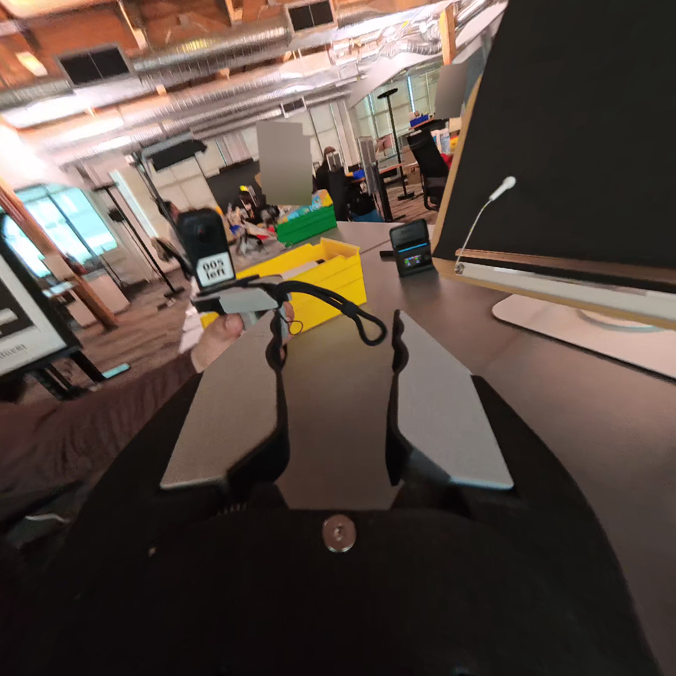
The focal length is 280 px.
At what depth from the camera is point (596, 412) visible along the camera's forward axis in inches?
8.89

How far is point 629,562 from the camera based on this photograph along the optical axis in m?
0.153

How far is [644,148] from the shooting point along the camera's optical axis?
194 millimetres

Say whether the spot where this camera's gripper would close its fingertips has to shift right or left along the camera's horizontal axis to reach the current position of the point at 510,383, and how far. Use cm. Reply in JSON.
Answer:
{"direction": "right", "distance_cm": 16.8}

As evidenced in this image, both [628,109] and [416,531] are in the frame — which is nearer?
[416,531]

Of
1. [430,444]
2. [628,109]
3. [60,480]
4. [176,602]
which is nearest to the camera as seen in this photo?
[176,602]

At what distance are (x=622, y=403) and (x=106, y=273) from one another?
6.259 metres

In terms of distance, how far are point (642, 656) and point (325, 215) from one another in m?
1.396

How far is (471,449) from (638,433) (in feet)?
0.758

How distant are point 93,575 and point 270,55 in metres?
5.614

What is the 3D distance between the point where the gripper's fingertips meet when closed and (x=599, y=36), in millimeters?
306

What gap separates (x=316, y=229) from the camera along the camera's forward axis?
4.343 ft

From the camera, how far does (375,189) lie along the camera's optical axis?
178.8 centimetres

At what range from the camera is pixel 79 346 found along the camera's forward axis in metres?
0.677

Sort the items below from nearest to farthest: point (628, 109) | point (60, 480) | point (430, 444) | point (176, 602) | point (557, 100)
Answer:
point (176, 602)
point (430, 444)
point (628, 109)
point (557, 100)
point (60, 480)

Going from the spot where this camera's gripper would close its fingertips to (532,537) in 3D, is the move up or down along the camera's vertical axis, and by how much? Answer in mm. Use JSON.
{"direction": "down", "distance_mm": 51}

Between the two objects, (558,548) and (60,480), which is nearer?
(558,548)

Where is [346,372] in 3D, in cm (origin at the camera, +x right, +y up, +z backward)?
(1.2, -4.5, -37.2)

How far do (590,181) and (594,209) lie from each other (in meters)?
0.024

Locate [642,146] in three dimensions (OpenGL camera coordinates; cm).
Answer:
(21.0, 13.2, -19.5)

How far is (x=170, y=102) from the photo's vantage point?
4.607 metres

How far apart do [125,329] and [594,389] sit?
16.580 ft

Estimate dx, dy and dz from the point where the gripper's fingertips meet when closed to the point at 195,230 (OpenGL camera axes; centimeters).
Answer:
(-15.0, 10.0, -14.8)

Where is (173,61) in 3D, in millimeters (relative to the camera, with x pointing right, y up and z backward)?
(-1972, 3314, -3399)

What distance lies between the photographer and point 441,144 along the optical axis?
2779 millimetres

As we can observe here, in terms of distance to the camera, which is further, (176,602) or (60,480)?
(60,480)

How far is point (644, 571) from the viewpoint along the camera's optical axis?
148 mm
